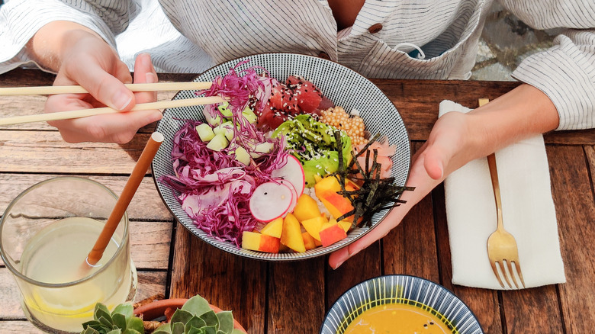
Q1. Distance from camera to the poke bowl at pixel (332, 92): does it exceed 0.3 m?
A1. yes

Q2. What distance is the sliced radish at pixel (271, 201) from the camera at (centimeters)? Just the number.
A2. 66.4

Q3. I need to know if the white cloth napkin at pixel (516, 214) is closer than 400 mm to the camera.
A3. no

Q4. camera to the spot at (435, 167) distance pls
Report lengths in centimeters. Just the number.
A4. 63.4

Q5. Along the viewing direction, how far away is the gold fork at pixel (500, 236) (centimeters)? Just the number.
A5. 67.6

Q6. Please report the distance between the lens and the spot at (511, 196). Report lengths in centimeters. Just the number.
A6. 70.1

